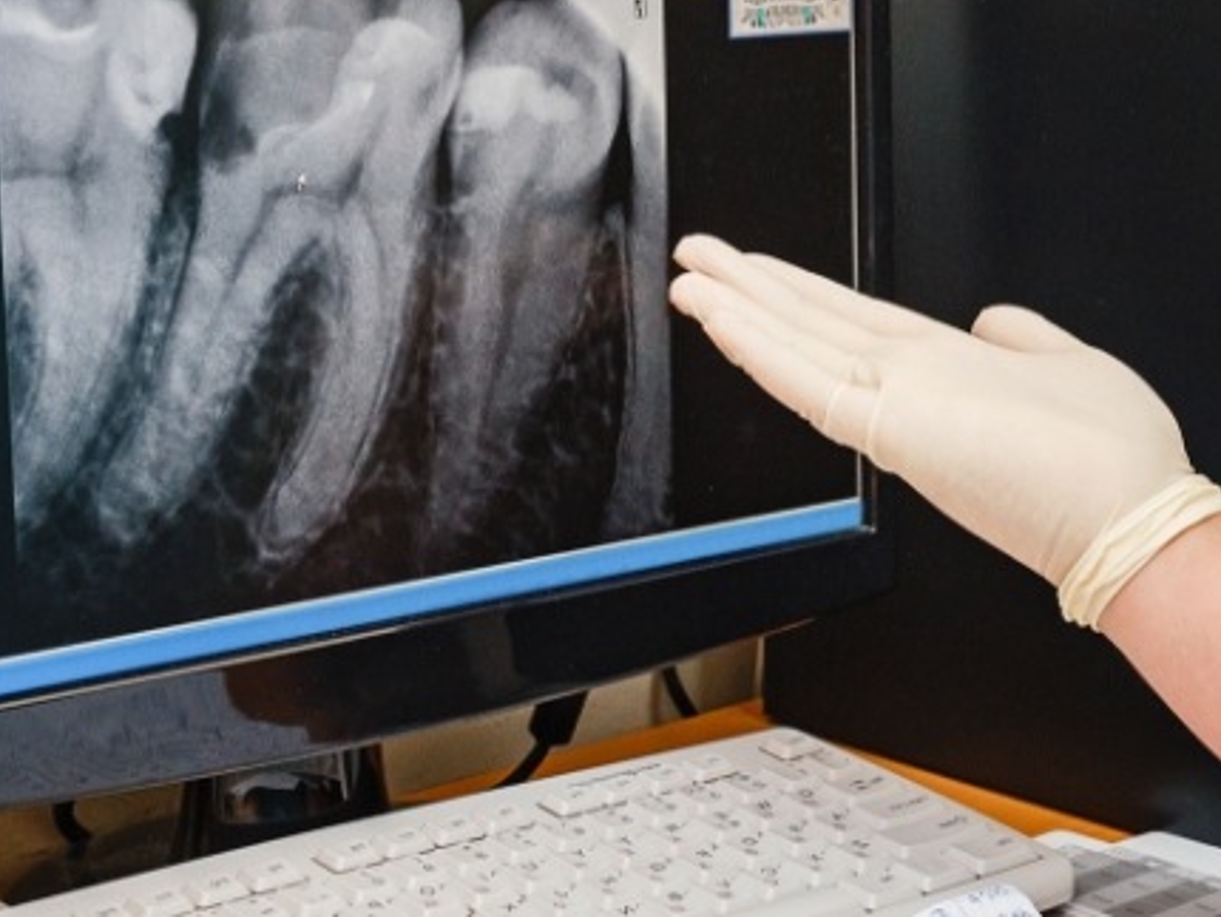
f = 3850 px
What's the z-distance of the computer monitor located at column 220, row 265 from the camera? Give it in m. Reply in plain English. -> The depth of the computer monitor located at column 220, row 265 is 1.19 metres.
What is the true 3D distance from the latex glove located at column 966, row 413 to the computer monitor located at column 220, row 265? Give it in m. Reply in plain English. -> The real-world distance between the latex glove located at column 966, row 413 and the computer monitor located at column 220, row 265 is approximately 0.23 metres.
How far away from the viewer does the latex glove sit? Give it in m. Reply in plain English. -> The estimated depth of the latex glove from the camera is 1.14 metres.
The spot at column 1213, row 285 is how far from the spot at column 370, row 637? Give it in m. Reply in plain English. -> The spot at column 370, row 637 and the spot at column 1213, row 285 sit about 0.32 metres from each other.
